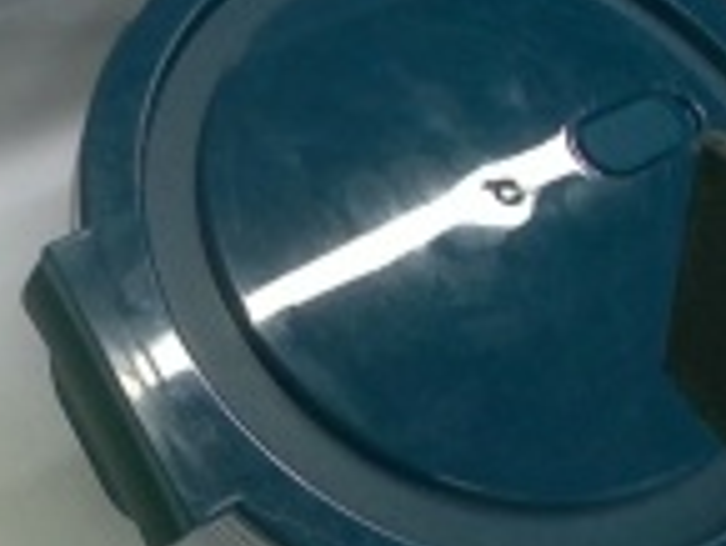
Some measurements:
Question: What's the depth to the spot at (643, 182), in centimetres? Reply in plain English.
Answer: Relative to the camera, the spot at (643, 182) sits at a depth of 20.3 cm.

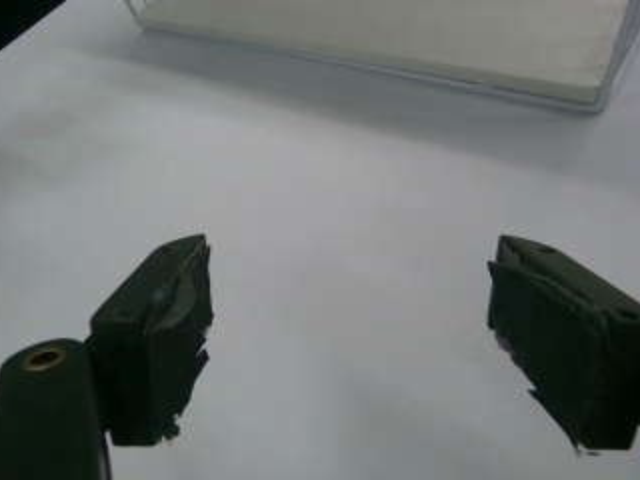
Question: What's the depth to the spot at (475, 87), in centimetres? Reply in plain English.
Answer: Relative to the camera, the spot at (475, 87) sits at a depth of 24.9 cm.

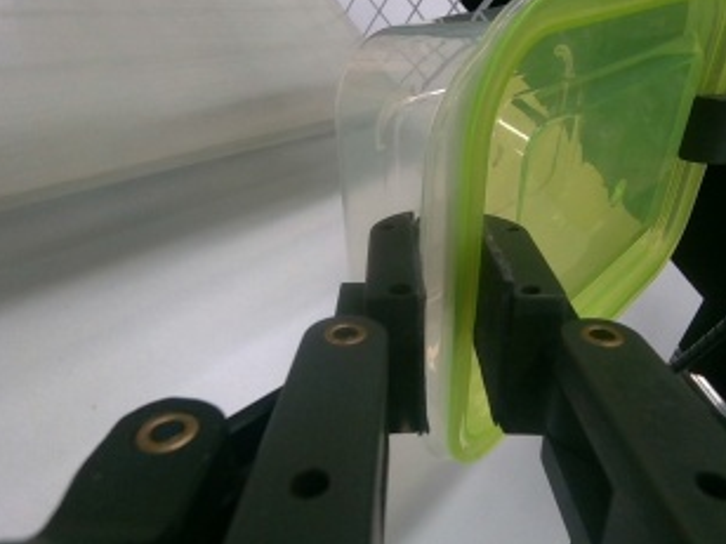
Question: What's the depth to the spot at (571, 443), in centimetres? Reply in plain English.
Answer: Relative to the camera, the spot at (571, 443) sits at a depth of 7.2 cm.

